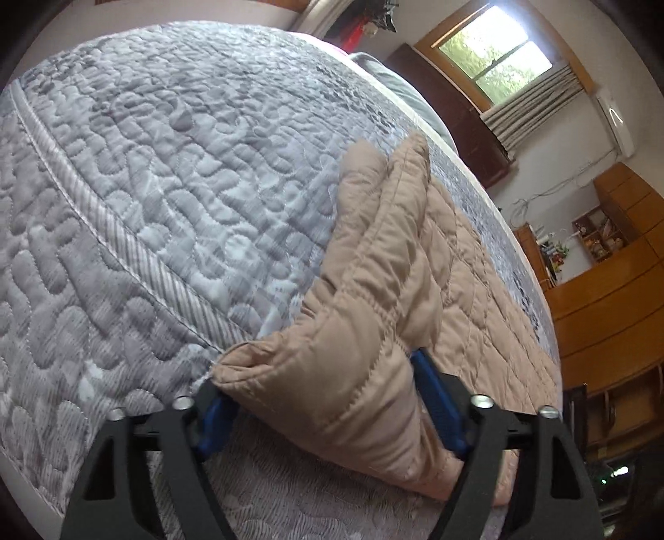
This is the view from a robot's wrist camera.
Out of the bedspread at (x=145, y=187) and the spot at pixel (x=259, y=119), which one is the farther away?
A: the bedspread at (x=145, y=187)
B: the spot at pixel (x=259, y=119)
B
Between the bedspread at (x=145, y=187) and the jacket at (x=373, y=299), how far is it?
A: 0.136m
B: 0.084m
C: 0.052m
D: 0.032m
A
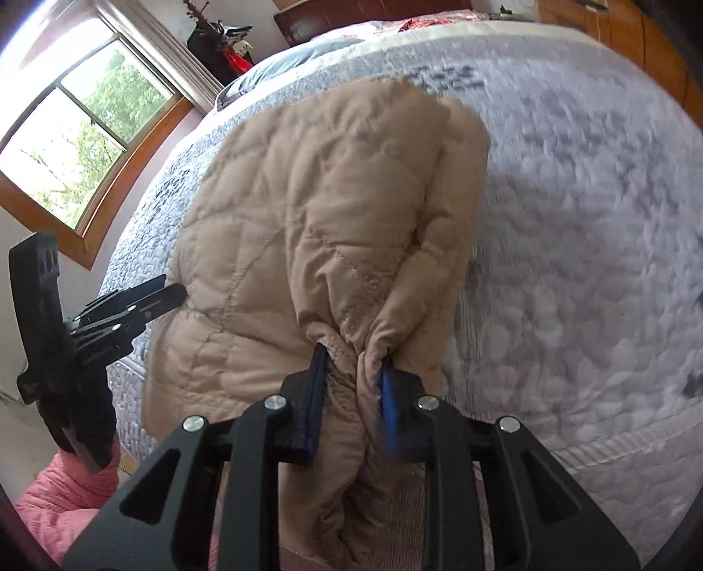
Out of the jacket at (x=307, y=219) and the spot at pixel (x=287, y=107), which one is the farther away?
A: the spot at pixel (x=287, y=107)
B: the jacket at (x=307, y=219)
A
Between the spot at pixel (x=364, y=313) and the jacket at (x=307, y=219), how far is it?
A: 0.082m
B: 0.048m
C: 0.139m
B
